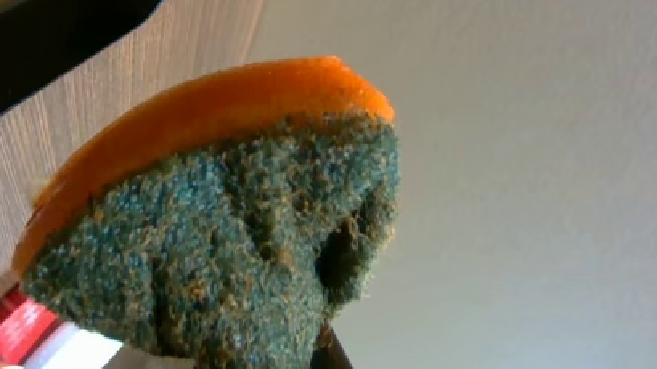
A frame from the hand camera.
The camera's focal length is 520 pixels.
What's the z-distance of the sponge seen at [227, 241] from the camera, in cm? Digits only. 7
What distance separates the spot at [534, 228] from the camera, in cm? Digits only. 48
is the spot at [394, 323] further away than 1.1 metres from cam No.
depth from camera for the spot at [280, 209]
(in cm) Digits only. 7
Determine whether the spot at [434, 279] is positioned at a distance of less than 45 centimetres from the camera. No.
